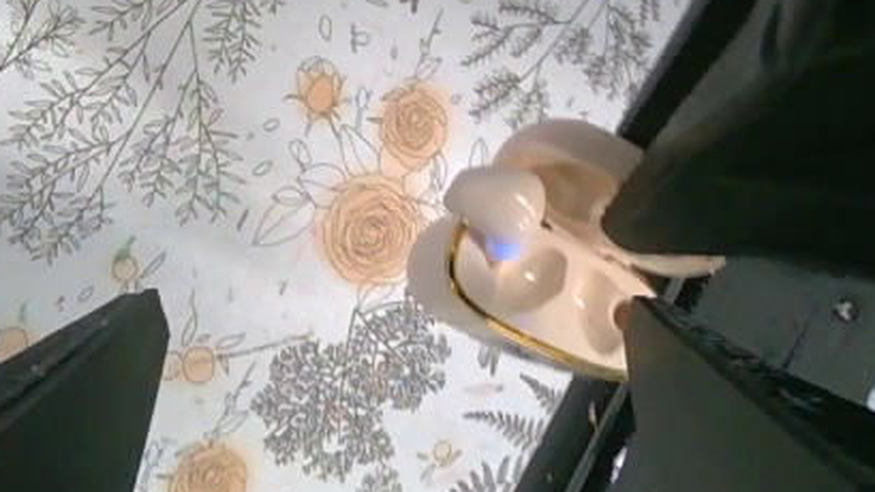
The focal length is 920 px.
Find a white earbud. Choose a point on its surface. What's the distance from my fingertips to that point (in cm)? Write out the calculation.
Where the fingertips would meet: pixel (391, 318), depth ≈ 14.9 cm
White earbud: pixel (497, 193), depth ≈ 16.7 cm
Forward = object depth - fingertip depth = 16.7 - 14.9 = 1.8 cm
Right of the fingertips ≈ 1.9 cm
Down from the fingertips ≈ -2.0 cm
Straight-line distance = √(forward² + right² + down²) = √(1.8² + 1.9² + (-2.0)²) = 3.3 cm
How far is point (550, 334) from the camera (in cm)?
17.7
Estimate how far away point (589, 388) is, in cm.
38.6
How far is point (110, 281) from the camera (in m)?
0.304
